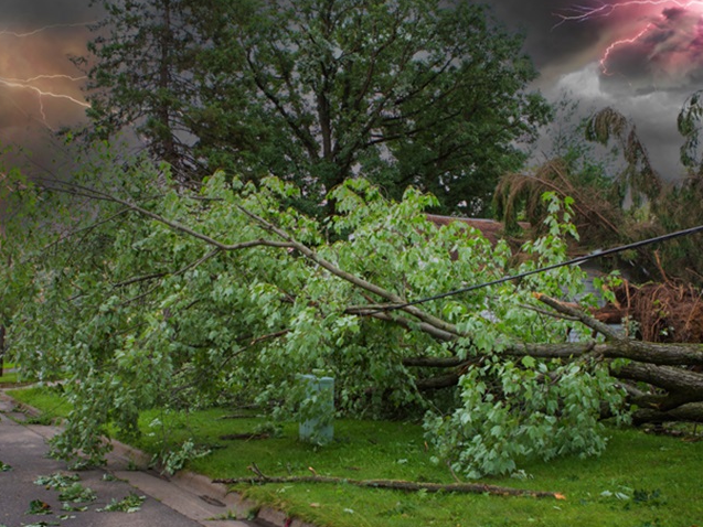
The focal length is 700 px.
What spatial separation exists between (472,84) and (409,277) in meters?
22.1

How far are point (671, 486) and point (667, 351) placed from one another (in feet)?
5.07

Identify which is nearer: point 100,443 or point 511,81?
point 100,443

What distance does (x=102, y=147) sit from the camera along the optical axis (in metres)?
8.88

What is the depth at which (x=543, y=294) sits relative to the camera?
8.53m

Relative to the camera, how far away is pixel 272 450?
8.56 meters

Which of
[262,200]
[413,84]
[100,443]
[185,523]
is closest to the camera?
[185,523]

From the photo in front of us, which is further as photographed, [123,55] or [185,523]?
[123,55]

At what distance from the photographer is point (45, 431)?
1168 cm

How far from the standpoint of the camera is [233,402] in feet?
38.6

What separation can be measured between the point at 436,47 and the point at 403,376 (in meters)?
22.2

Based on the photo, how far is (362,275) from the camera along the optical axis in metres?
9.26

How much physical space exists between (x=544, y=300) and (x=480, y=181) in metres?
22.0

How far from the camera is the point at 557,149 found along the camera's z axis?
126ft

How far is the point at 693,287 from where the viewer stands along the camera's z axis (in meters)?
13.6

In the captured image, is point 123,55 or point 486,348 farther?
point 123,55

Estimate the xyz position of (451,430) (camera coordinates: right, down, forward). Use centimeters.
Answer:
(106, 176, 733)

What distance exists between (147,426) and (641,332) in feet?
28.5

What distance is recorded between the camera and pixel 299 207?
2580 cm

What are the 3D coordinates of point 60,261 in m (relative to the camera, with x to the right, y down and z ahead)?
(-3.65, -0.02, 8.89)

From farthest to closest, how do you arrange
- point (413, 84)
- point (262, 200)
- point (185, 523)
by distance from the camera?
point (413, 84) > point (262, 200) > point (185, 523)

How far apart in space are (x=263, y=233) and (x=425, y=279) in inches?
87.7

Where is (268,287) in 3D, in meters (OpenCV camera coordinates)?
(-0.94, 0.27, 7.98)
